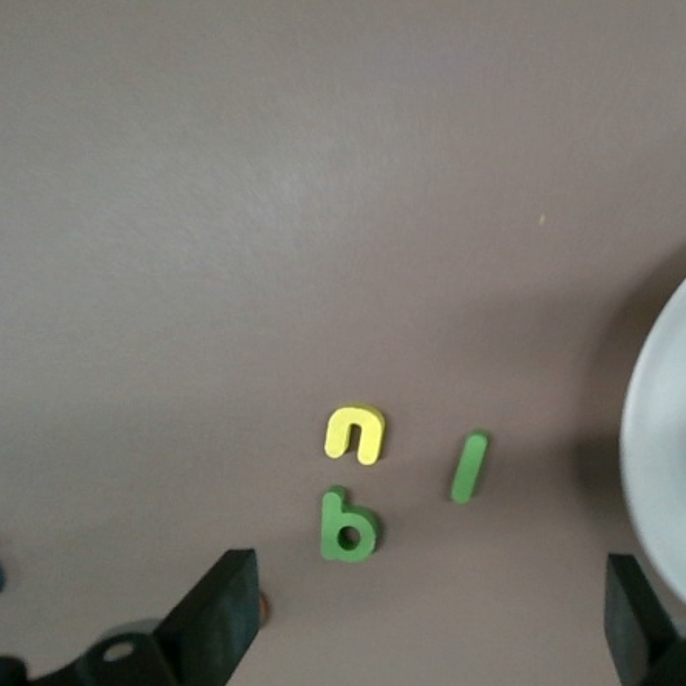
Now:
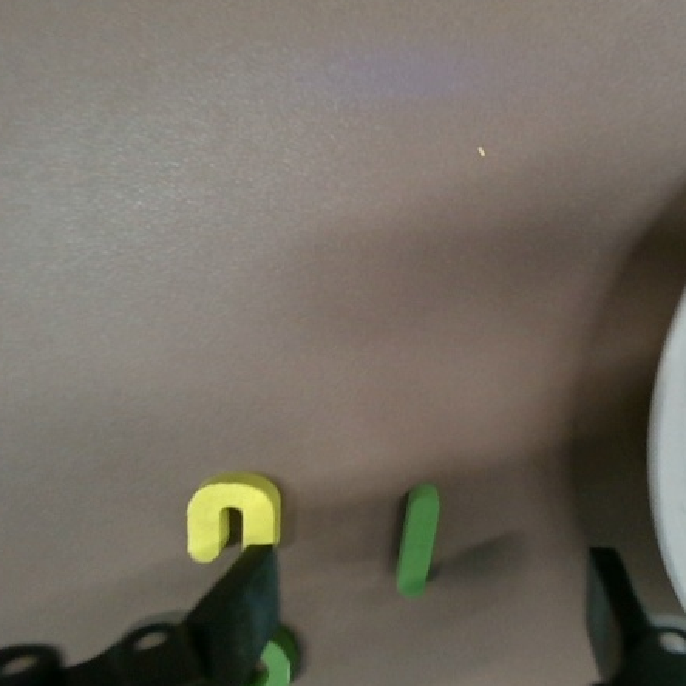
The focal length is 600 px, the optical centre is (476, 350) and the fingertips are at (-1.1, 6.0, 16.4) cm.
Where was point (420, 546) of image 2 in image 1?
[470, 471]
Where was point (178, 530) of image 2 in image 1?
[321, 432]
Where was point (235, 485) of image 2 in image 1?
[361, 411]
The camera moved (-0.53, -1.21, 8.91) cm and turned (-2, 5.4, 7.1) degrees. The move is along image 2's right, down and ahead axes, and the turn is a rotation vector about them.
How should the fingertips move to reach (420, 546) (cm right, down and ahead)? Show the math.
Same point in image 1: (470, 471)
Lens distortion: small
Without the rotation = (470, 471) rotated by (2, -5.4, -7.1) degrees = (427, 453)
Disparity in y = 453 - 546 = -93 px
Pixels from centre = 453 - 350 = 103 px
Depth = (focal length · move down - pixels from centre · move ahead) / disparity = (600 · (-1.21) - 103 · 8.91) / (-93) = (-726 - 917.73) / (-93) = -1643.73 / (-93) = 17.7 cm
Right of the camera = (x - centre x) · depth / focal length = (420 - 476) · 17.7 / 600 = -1.7 cm
Down from the camera = (y - centre y) · depth / focal length = (546 - 350) · 17.7 / 600 = 5.8 cm
From the fingertips = (right, down, depth) - fingertips = (-1.7, 5.8, 17.7) - (-1.1, 6.0, 16.4) = (-0.6, -0.2, 1.3) cm
Is that point where the fingertips would close? maybe
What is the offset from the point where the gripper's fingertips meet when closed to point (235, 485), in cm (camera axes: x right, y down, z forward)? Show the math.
Same point in image 1: (361, 411)
Lens distortion: small
Without the rotation = (361, 411) rotated by (2, -5.4, -7.1) degrees = (309, 409)
Disparity in y = 409 - 485 = -76 px
Pixels from centre = 409 - 350 = 59 px
Depth = (focal length · move down - pixels from centre · move ahead) / disparity = (600 · (-1.21) - 59 · 8.91) / (-76) = (-726 - 525.69) / (-76) = -1251.69 / (-76) = 16.5 cm
Right of the camera = (x - centre x) · depth / focal length = (235 - 476) · 16.5 / 600 = -6.6 cm
Down from the camera = (y - centre y) · depth / focal length = (485 - 350) · 16.5 / 600 = 3.7 cm
From the fingertips = (right, down, depth) - fingertips = (-6.6, 3.7, 16.5) - (-1.1, 6.0, 16.4) = (-5.5, -2.3, 0.1) cm
Is that point where the fingertips would close? no
